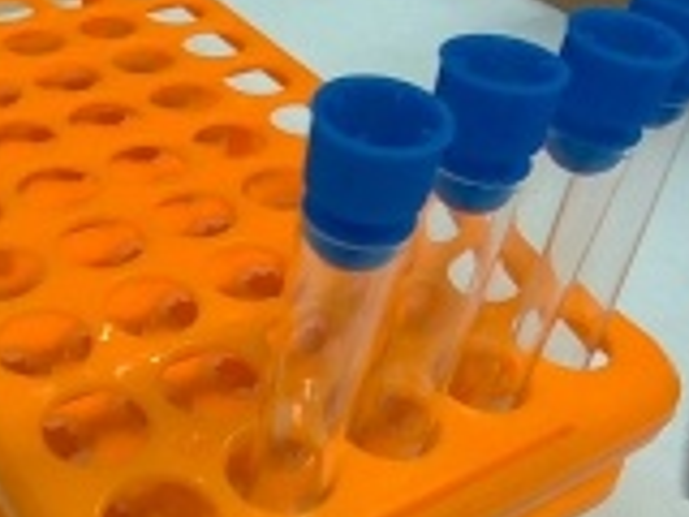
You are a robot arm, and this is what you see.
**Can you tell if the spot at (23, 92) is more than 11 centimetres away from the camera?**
yes

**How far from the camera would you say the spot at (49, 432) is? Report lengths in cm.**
15.3 centimetres

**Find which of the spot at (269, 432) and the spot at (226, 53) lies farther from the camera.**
the spot at (226, 53)

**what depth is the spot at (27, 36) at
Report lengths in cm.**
26.0 centimetres

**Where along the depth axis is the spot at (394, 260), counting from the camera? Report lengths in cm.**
12.0 centimetres

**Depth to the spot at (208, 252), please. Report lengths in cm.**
19.4 centimetres

